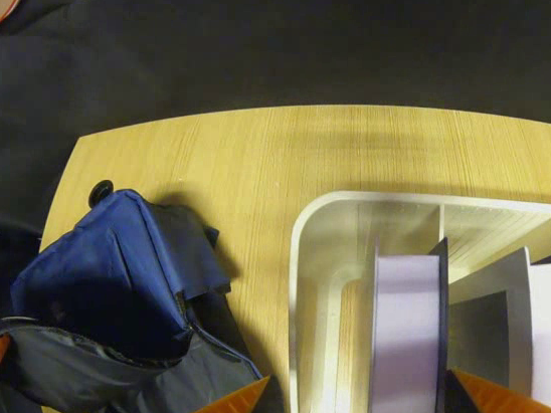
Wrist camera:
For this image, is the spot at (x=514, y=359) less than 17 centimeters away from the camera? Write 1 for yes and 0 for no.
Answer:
1
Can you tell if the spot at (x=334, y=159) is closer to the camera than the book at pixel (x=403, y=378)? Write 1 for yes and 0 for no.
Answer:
0
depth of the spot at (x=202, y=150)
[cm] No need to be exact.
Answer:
45
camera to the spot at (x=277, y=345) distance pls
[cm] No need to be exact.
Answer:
32
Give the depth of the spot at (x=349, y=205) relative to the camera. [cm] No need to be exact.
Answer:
18
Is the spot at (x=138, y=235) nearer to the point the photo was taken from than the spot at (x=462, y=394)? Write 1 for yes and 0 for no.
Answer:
0
